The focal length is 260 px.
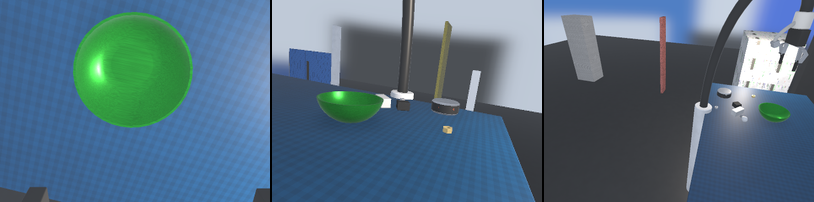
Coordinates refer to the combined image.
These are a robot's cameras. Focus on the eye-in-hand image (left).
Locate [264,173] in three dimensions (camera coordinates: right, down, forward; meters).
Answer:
(0.215, 0.122, 0.442)

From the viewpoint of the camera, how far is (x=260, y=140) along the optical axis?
41.5 centimetres

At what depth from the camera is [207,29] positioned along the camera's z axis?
0.346 metres

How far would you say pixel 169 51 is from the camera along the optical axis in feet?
1.107

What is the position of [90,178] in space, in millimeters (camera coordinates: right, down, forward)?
(-77, 132, 437)

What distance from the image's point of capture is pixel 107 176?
0.436 metres

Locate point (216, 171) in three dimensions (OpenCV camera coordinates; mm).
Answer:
(136, 119, 438)

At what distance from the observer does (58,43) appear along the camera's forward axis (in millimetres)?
346

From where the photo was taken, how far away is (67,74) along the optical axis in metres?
0.363

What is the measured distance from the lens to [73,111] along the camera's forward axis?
386 mm

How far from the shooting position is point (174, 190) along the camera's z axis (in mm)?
452

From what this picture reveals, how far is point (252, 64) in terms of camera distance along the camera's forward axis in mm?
366
